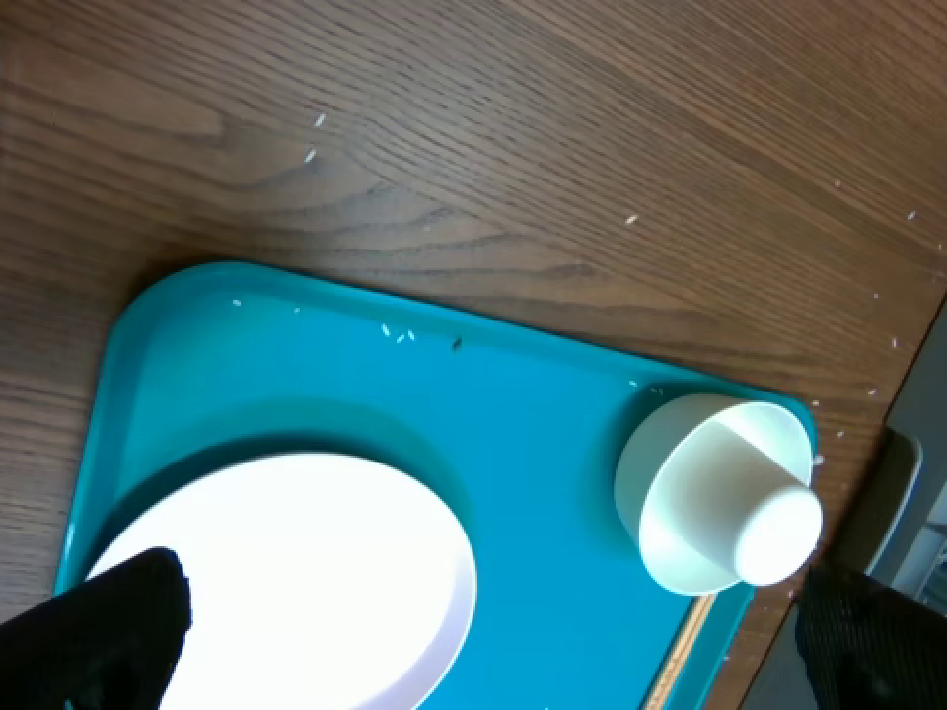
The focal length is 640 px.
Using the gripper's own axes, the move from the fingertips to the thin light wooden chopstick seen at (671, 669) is one hundred twenty-four millimetres to the right, three hundred twenty-six millimetres down and two hundred thirty-seven millimetres forward.
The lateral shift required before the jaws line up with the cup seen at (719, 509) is one hundred eleven millimetres to the right.
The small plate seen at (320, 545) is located two hundred thirty-four millimetres from the end effector's fingertips.
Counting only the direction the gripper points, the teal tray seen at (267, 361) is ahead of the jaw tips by one hundred seventy-eight millimetres.
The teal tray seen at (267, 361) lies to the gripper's left.
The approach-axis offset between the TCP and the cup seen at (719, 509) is one hundred eighty-one millimetres.
